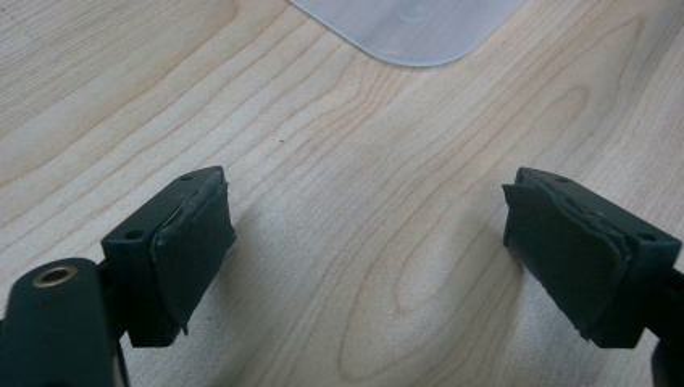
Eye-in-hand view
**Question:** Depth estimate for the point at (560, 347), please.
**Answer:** Roughly 0.090 metres.

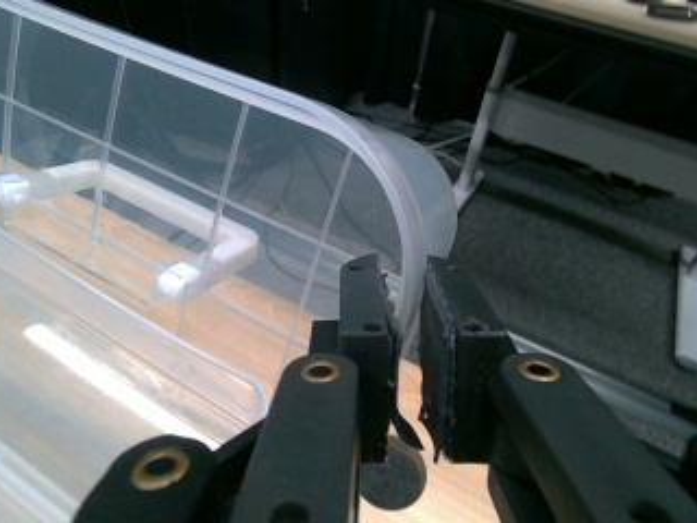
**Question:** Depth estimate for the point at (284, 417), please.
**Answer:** Roughly 0.062 metres.

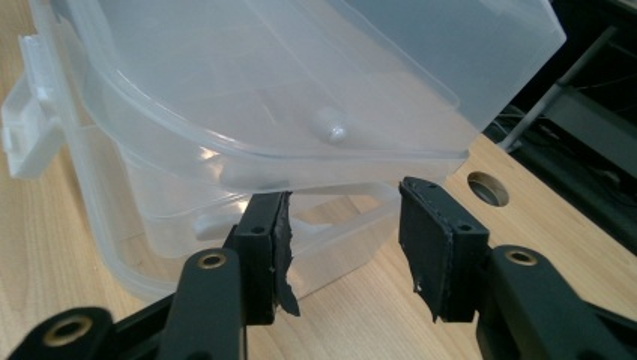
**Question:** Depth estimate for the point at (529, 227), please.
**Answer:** Roughly 0.335 metres.

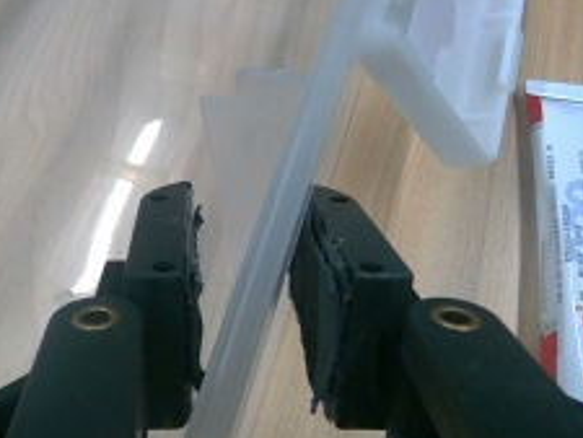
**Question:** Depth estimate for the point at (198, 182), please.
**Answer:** Roughly 0.200 metres.

